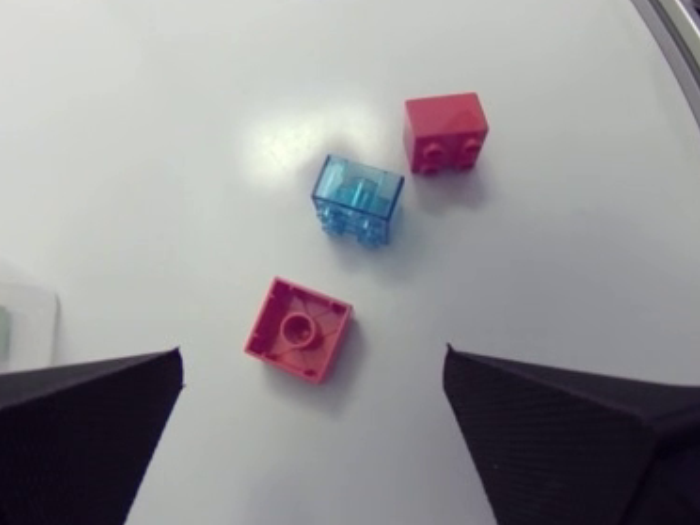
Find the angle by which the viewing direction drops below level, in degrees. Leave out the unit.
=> 76
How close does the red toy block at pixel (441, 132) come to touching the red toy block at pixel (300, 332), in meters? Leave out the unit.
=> 0.064
